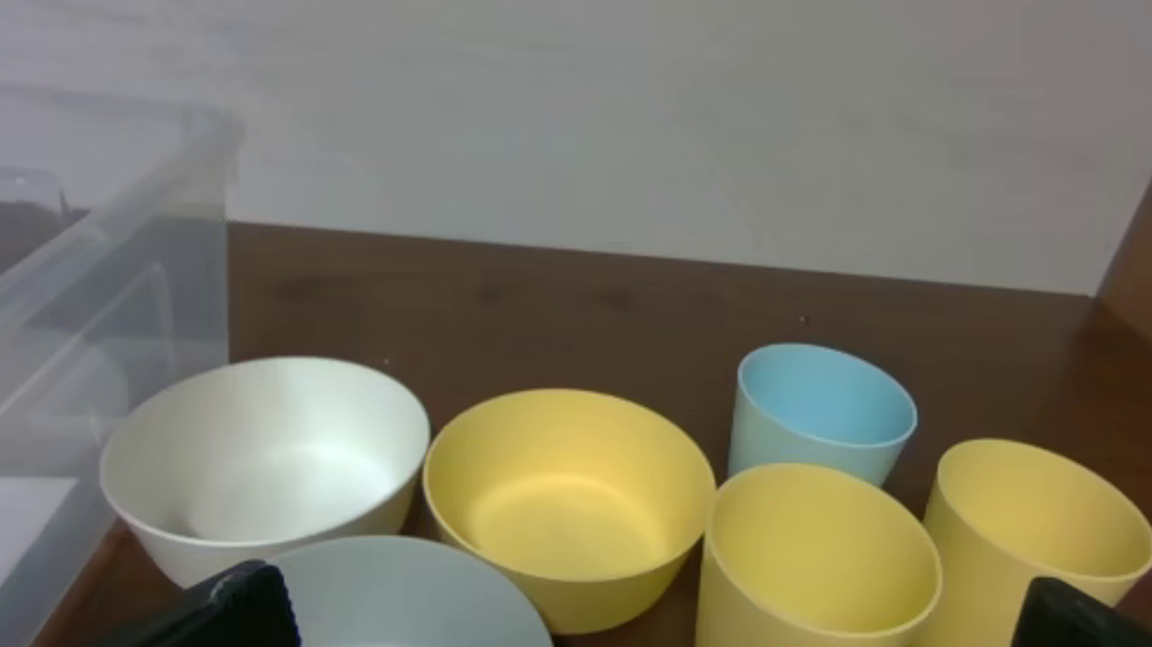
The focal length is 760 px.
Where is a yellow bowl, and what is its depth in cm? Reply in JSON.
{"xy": [569, 485], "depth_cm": 36.5}
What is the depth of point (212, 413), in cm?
32.3
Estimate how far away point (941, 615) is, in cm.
27.8
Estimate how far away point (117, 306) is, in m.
0.28
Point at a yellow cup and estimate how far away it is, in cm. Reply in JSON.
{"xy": [822, 573], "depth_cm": 28.2}
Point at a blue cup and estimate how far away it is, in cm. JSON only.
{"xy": [827, 410], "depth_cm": 35.3}
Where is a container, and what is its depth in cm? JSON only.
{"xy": [61, 185], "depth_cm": 35.5}
